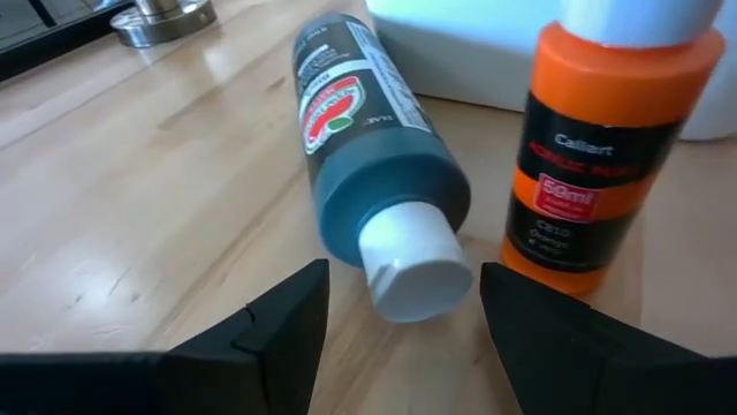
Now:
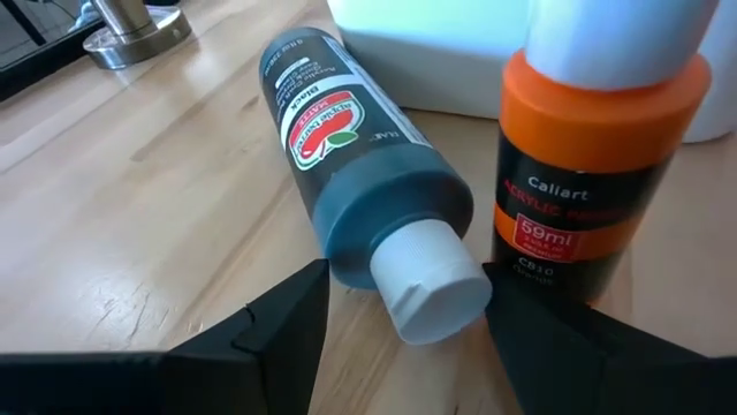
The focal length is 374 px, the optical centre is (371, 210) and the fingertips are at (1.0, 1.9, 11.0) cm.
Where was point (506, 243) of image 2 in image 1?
[525, 208]
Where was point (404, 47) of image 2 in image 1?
[430, 37]
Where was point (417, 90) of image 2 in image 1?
[438, 78]
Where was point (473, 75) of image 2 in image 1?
[490, 69]
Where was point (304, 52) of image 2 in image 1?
[326, 39]
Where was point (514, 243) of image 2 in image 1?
[534, 206]
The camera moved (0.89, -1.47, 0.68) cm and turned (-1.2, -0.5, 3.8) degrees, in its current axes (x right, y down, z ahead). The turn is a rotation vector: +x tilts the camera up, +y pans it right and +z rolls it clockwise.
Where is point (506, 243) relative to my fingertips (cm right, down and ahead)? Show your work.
In image 1: (525, 208)
Lens distortion: small
Corrected for the turn = (525, 208) rotated by (1.2, 0.5, -3.8) degrees = (528, 190)
Disparity in y = 190 - 243 = -53 px
Pixels from centre = 190 - 210 = -20 px
Depth = (focal length × move down - pixels from centre × move ahead) / disparity = (374 × (-1.47) - (-20) × 0.68) / (-53) = (-549.78 - (-13.6)) / (-53) = -536.18 / (-53) = 10.1 cm
Right of the camera = (x - centre x) × depth / focal length = (506 - 371) × 10.1 / 374 = 3.6 cm
Down from the camera = (y - centre y) × depth / focal length = (243 - 210) × 10.1 / 374 = 0.9 cm
From the fingertips = (right, down, depth) - fingertips = (3.6, 0.9, 10.1) - (1.0, 1.9, 11.0) = (2.6, -1.0, -0.9) cm
Between the fingers? maybe
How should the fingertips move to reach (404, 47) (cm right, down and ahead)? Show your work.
In image 1: (430, 37)
Lens distortion: small
Corrected for the turn = (430, 37) rotated by (1.2, 0.5, -3.8) degrees = (422, 23)
Disparity in y = 23 - 47 = -24 px
Pixels from centre = 23 - 210 = -187 px
Depth = (focal length × move down - pixels from centre × move ahead) / disparity = (374 × (-1.47) - (-187) × 0.68) / (-24) = (-549.78 - (-127.16)) / (-24) = -422.62 / (-24) = 17.6 cm
Right of the camera = (x - centre x) × depth / focal length = (404 - 371) × 17.6 / 374 = 1.6 cm
Down from the camera = (y - centre y) × depth / focal length = (47 - 210) × 17.6 / 374 = -7.7 cm
From the fingertips = (right, down, depth) - fingertips = (1.6, -7.7, 17.6) - (1.0, 1.9, 11.0) = (0.6, -9.6, 6.6) cm
Between the fingers? no
